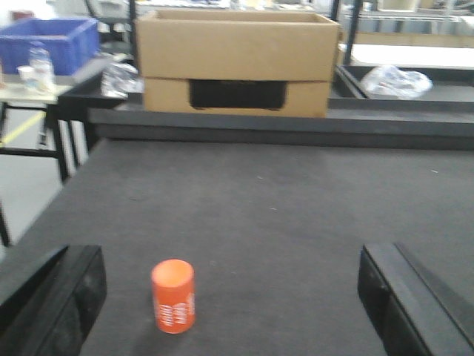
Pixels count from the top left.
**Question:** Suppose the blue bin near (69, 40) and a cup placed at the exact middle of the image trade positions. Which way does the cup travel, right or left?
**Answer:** left

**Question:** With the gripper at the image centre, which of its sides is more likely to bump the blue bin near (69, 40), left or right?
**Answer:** left

